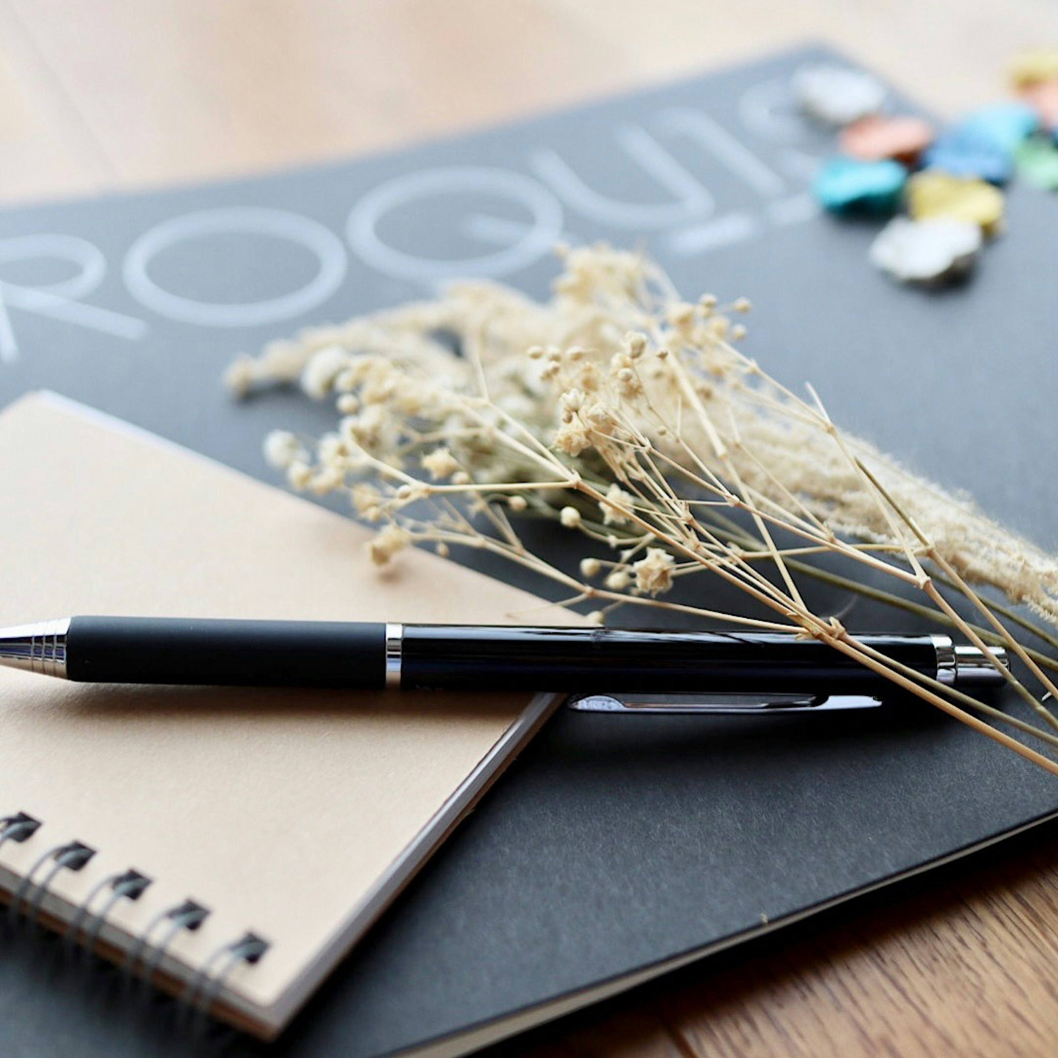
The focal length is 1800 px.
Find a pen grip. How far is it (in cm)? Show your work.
Position in the image: (225, 652)
Endpoints: (67, 648), (384, 655)
Size in the image = √((384 - 67)² + (655 - 648)²) = 317 px
Real size ≈ 4.5 cm
Depth = focal length × real size / size in the image = 1800 × 4.5 / 317 = 25.6 cm
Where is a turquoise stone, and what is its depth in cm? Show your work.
Position in the image: (859, 185)
Endpoints: (813, 185), (903, 185)
Size in the image = 903 - 813 = 90 px
Real size ≈ 1.8 cm
Depth = focal length × real size / size in the image = 1800 × 1.8 / 90 = 36.0 cm
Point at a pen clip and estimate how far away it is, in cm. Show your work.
Position in the image: (718, 704)
Endpoints: (566, 704), (879, 704)
Size in the image = 879 - 566 = 313 px
Real size ≈ 4.6 cm
Depth = focal length × real size / size in the image = 1800 × 4.6 / 313 = 26.5 cm
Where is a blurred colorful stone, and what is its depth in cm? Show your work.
Position in the image: (927, 250)
Endpoints: (870, 252), (980, 247)
Size in the image = √((980 - 870)² + (252 - 247)²) = 110 px
Real size ≈ 2.1 cm
Depth = focal length × real size / size in the image = 1800 × 2.1 / 110 = 34.4 cm
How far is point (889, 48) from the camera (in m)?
0.43
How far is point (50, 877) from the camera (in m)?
0.24
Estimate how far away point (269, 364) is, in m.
0.32
